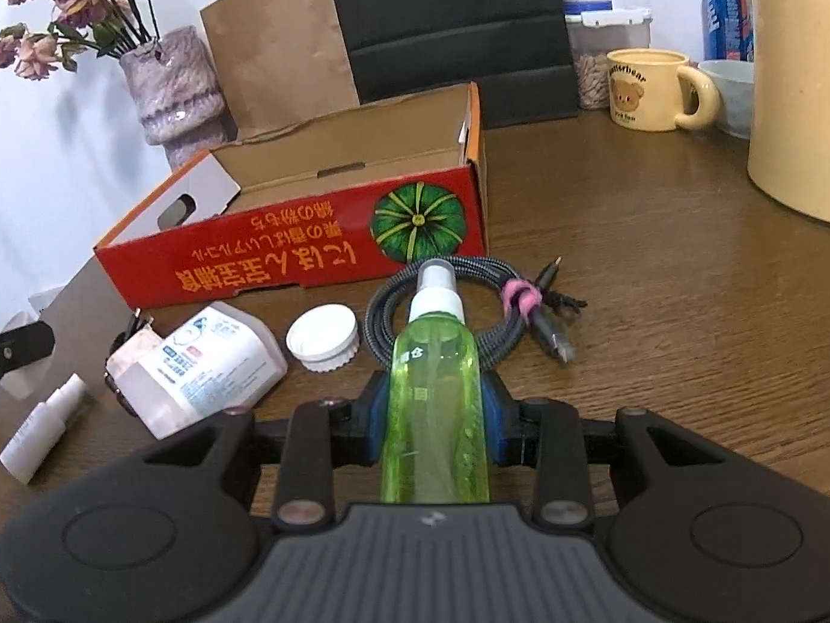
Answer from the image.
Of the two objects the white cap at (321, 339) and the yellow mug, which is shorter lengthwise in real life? The white cap.
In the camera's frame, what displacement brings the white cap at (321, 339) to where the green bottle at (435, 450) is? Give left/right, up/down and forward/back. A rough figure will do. 6 cm to the right, 1 cm down, 13 cm back.
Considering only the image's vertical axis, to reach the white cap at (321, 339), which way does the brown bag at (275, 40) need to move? Down.
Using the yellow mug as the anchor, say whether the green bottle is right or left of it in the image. Left.
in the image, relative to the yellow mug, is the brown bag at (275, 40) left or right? Left.
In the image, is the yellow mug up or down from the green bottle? Up.
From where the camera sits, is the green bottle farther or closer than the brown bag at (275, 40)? Closer.
